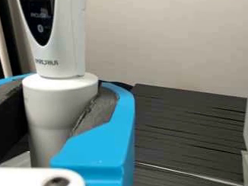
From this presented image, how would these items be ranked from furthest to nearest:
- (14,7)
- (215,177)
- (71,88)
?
(14,7) > (215,177) > (71,88)

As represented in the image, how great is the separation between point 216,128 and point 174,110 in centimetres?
9.9

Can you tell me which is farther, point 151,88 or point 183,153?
point 151,88

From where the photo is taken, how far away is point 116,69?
100.1 centimetres

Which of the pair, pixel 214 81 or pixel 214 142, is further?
pixel 214 81

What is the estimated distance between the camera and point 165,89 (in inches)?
29.68

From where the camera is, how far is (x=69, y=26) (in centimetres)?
11.7

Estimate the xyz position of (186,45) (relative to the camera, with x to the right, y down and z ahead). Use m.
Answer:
(0.167, -0.126, 0.863)

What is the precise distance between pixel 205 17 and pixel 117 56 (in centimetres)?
29.5

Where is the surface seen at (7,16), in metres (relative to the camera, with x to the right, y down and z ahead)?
(-0.373, -0.250, 1.113)

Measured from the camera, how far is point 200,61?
86.0cm

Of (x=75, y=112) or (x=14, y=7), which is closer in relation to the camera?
(x=75, y=112)

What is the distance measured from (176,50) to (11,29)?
57.2 centimetres

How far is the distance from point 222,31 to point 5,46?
71.6cm

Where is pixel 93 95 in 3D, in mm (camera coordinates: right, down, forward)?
(-11, 1, 122)

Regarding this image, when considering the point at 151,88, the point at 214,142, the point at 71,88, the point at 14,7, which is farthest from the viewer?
the point at 14,7

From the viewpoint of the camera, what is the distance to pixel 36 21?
117 millimetres

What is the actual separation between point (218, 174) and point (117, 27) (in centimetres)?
56.8

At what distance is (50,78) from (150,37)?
0.81m

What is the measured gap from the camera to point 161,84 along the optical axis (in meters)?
0.94

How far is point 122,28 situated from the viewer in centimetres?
93.9

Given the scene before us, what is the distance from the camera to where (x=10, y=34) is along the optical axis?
1.14 metres

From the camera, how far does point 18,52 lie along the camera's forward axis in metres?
1.17
